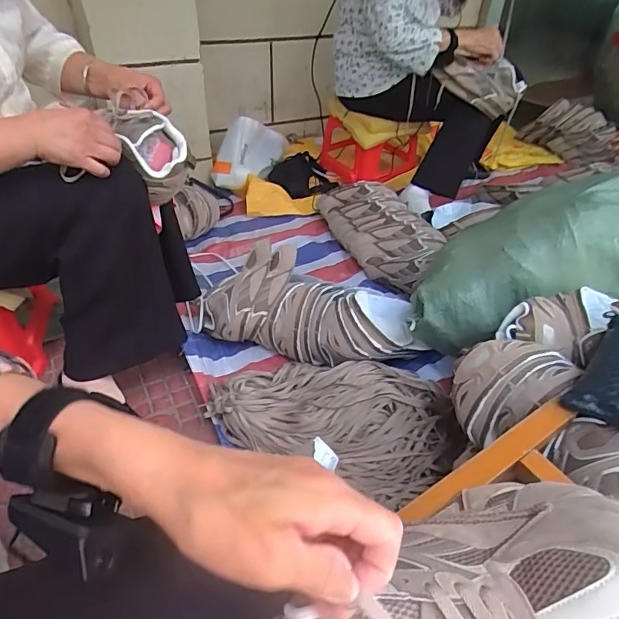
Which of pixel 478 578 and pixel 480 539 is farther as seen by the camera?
pixel 480 539

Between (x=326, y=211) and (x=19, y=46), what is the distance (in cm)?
99.1

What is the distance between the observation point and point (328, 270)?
4.511 feet

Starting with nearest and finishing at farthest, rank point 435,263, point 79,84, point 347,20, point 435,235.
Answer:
point 79,84 → point 435,263 → point 435,235 → point 347,20

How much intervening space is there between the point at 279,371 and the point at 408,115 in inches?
42.88

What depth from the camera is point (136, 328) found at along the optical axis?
32.91 inches

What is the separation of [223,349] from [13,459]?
0.851 metres

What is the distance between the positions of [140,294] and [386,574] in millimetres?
672

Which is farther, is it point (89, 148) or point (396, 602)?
point (89, 148)

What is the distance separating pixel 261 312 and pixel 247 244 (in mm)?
459

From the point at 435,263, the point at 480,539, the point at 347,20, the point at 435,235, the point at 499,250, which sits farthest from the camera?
the point at 347,20

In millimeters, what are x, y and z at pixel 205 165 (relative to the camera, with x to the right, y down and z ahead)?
(-374, -520, 1657)

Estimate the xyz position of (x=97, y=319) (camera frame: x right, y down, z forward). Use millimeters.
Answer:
(-370, 18, 801)

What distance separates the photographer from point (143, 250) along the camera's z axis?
0.752m

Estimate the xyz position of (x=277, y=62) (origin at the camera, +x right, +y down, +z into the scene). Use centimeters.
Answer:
(-13.6, -105.9, 196.8)

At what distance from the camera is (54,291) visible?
1176 millimetres

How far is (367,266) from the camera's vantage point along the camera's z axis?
1.297 meters

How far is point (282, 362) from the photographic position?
41.69 inches

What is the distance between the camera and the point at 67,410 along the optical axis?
224 millimetres

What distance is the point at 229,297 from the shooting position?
1030 millimetres

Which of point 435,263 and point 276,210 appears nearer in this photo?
point 435,263

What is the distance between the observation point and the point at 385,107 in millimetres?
1594

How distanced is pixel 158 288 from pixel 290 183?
1.120m
